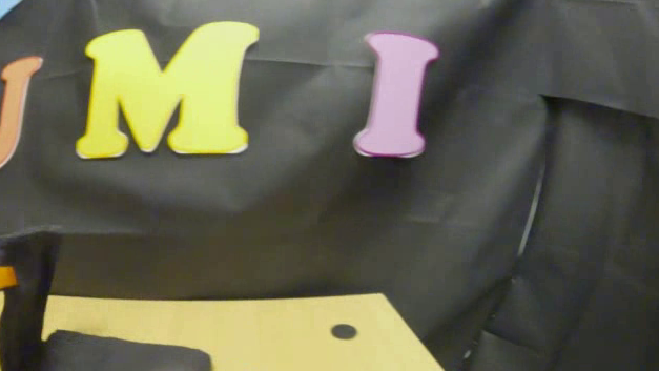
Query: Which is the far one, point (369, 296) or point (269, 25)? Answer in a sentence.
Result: It's point (369, 296).
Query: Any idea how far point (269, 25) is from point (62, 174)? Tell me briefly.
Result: Roughly 0.560 metres.
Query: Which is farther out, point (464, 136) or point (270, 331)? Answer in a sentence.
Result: My answer is point (464, 136).
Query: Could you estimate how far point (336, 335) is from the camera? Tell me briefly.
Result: 0.592 metres, roughly.
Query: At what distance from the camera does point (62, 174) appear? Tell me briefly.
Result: 0.574 metres from the camera.
